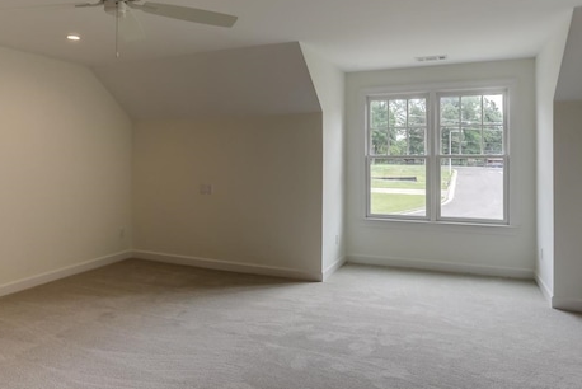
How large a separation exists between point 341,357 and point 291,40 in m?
2.84

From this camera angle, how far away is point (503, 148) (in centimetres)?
505

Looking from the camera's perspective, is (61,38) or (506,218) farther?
(506,218)

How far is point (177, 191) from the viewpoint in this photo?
569 cm

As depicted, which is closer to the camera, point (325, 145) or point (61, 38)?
point (61, 38)

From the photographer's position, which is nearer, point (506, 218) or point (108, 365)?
point (108, 365)

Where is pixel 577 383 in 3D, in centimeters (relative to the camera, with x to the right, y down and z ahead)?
(175, 116, 261)

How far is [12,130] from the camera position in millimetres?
4384

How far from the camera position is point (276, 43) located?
412 centimetres

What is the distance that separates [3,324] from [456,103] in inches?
207

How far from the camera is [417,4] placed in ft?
10.2

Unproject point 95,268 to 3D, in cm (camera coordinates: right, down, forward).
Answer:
(-248, 94, 535)

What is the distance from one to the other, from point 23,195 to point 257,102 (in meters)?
2.75

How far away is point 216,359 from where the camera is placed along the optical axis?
9.60 feet

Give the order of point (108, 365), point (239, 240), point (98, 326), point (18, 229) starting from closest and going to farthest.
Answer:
point (108, 365) → point (98, 326) → point (18, 229) → point (239, 240)

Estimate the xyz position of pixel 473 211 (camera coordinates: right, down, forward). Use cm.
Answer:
(225, 21, 523)

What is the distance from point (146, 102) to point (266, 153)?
70.2 inches

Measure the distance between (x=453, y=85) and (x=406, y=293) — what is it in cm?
258

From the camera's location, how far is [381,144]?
5.59m

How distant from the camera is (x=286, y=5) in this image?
3110 mm

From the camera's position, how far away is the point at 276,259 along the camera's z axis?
5122mm

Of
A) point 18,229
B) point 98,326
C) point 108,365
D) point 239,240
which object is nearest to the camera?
point 108,365

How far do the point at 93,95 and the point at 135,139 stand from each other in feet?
2.73
